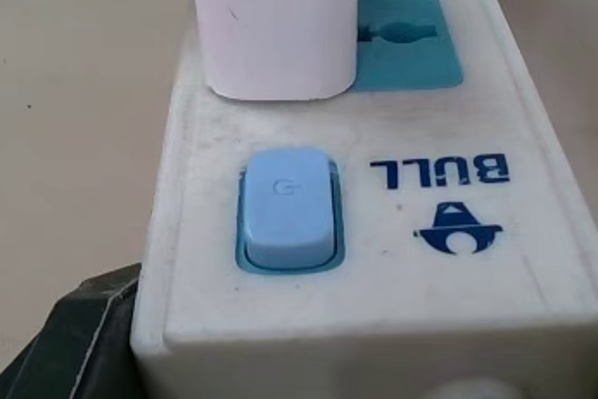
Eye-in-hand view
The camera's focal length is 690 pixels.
I'm trying to figure out the layout here. Is the blue printed logo on the left or the right of the blue rocker switch in the photo?
right

To place the blue rocker switch at the power strip, which direction across the image would it travel, left or right?
right

